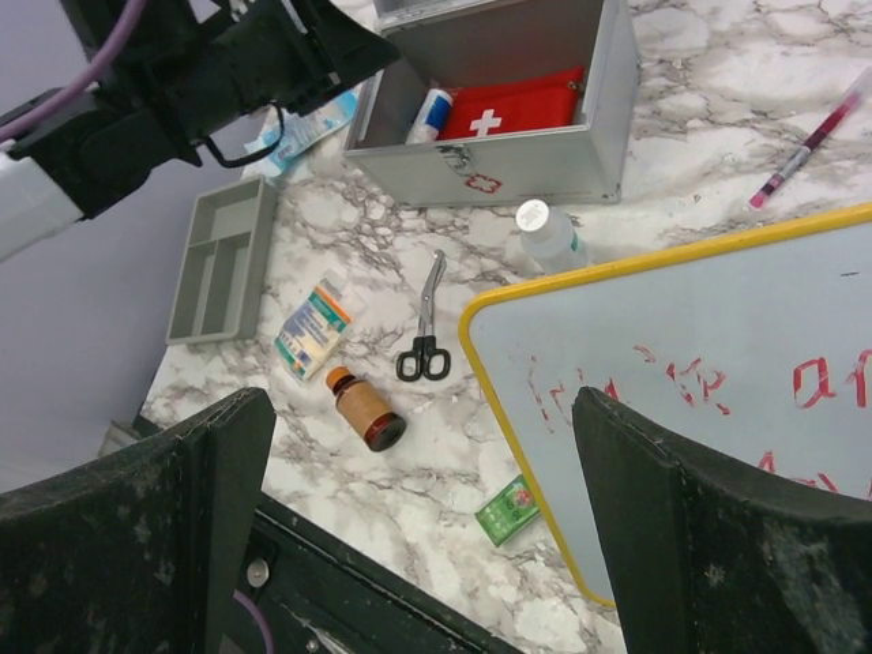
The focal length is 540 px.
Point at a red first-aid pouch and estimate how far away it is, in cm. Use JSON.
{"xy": [540, 102], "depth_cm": 55.2}
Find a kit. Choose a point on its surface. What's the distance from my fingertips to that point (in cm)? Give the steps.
Where the fingertips would meet: pixel (419, 401), depth: about 14.9 cm
Kit: pixel (461, 44), depth: about 56.1 cm
Ahead = object depth - fingertip depth = 56.1 - 14.9 = 41.2 cm
Right of the fingertips: about 2.8 cm
Down from the fingertips: about -32.3 cm
Distance = sqrt(ahead^2 + right^2 + down^2) = sqrt(41.2^2 + 2.8^2 + (-32.3)^2) = 52.4 cm
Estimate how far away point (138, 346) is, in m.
0.796
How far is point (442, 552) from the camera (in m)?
0.495
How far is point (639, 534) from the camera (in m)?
0.098
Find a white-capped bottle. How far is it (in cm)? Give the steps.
Position in the image: (549, 239)
Edge pixels: (526, 250), (571, 224)
Span in pixels = sqrt((571 - 526)^2 + (250 - 224)^2) = 52 px
Real span: about 4.3 cm
Distance = focal length * real span / span in pixels = 540 * 4.3 / 52 = 44.7 cm
